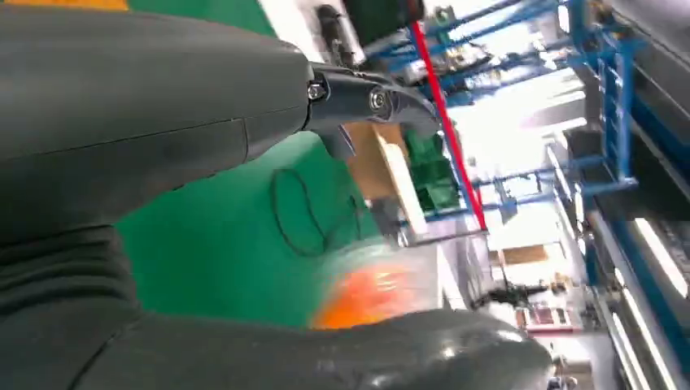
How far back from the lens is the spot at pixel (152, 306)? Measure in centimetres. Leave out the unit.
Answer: 38.3
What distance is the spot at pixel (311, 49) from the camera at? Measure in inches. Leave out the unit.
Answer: 31.9
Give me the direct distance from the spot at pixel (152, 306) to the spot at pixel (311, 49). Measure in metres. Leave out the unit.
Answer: 0.644
